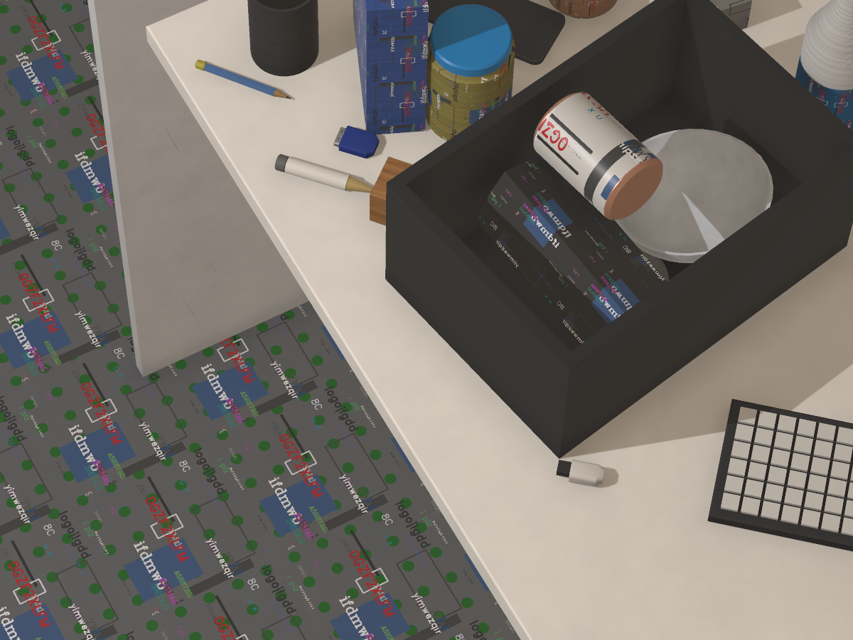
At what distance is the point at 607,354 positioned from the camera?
2.674 m

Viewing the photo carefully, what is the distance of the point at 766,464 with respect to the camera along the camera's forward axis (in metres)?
2.765

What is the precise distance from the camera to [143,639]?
365.8 cm

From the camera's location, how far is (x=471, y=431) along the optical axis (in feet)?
9.166

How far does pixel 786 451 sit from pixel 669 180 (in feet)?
1.065

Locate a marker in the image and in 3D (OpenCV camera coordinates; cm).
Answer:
(319,174), at (-10.7, -14.5, 292.6)

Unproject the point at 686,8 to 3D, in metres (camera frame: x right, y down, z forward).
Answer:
(0.255, -0.305, 2.873)

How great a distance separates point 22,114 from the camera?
160.21 inches

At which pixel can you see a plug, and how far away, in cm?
[581, 472], 275.4 cm

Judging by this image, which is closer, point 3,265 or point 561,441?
point 561,441

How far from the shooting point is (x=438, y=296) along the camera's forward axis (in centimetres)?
279.4

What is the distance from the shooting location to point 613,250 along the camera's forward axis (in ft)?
9.120

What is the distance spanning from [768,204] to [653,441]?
26.2cm

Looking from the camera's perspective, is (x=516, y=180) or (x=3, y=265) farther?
(x=3, y=265)

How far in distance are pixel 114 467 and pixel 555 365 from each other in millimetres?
1250

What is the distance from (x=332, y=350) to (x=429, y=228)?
1180mm

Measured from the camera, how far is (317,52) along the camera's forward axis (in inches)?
118.67

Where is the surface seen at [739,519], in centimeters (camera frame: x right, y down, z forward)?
(29.2, 18.6, 273.4)

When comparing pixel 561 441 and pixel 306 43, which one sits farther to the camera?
pixel 306 43
